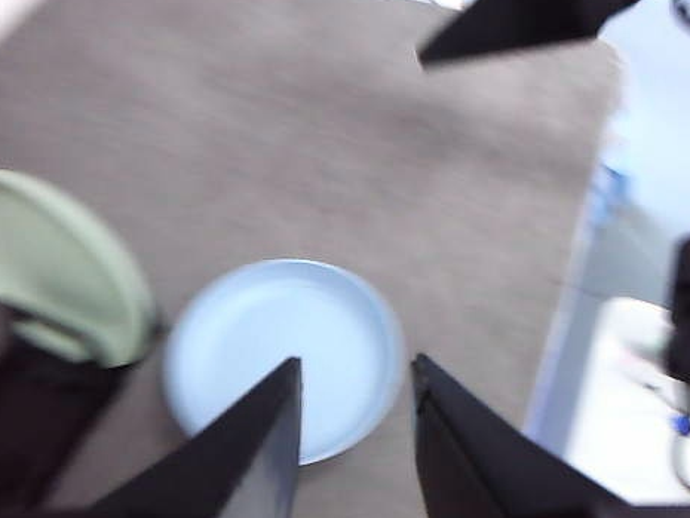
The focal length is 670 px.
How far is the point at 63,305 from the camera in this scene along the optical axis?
59.5 cm

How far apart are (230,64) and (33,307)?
0.40 m

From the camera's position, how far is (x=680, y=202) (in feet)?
4.82

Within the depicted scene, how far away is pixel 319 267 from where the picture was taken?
25.01 inches

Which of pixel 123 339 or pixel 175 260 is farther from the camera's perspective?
pixel 175 260

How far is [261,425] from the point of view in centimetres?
10.1

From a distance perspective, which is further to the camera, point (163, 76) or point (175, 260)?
point (163, 76)

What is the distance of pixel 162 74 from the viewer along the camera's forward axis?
82.9cm

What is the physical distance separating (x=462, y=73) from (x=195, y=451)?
2.530 feet

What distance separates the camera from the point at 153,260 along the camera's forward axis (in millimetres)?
676

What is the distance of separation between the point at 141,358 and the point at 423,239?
28.9cm

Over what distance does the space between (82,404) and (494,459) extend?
55.4cm

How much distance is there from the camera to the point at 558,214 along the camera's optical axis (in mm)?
681

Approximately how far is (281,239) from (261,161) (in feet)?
0.36

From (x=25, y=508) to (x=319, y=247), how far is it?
334 millimetres

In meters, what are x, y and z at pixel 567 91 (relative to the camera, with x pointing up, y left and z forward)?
(0.196, -0.259, 0.777)

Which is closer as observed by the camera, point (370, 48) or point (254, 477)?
point (254, 477)

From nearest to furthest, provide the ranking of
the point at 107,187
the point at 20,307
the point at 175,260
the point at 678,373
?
the point at 678,373 → the point at 20,307 → the point at 175,260 → the point at 107,187

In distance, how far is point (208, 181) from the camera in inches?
28.77

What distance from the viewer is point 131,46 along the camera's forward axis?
86.0 cm

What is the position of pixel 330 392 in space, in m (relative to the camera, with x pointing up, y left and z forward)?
(-0.115, 0.013, 0.583)

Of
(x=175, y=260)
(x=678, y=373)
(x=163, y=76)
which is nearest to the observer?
(x=678, y=373)

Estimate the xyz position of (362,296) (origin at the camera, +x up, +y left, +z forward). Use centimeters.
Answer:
(-3.4, -1.6, 61.5)
